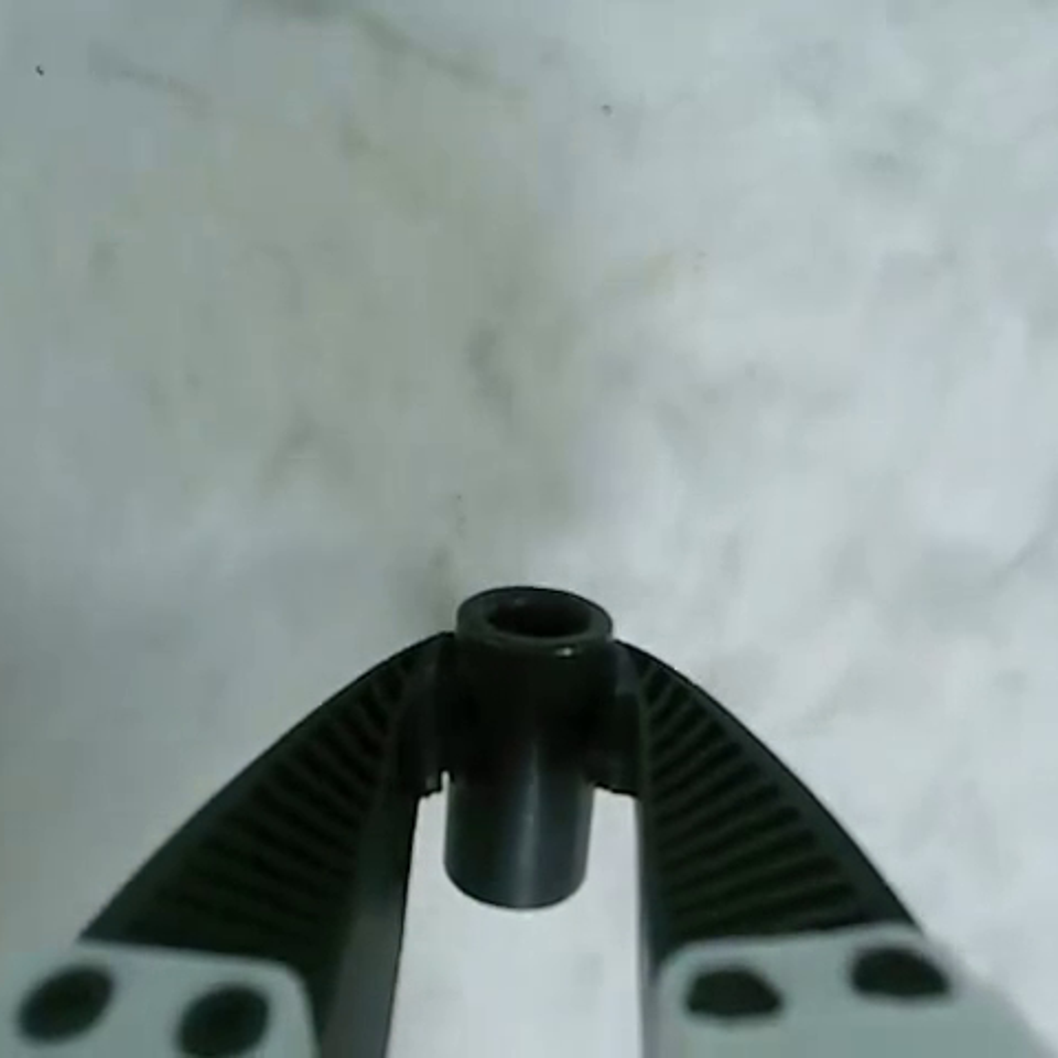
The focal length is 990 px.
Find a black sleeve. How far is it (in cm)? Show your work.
Pixel: (525, 759)
Edges: (536, 589), (536, 909)
Size in the image = 909 - 589 = 320 px
Physical size ≈ 4.0 cm
Depth = focal length × physical size / size in the image = 990 × 4.0 / 320 = 12.4 cm
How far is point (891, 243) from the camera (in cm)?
13.3
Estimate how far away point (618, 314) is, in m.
0.13
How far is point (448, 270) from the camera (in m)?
0.13
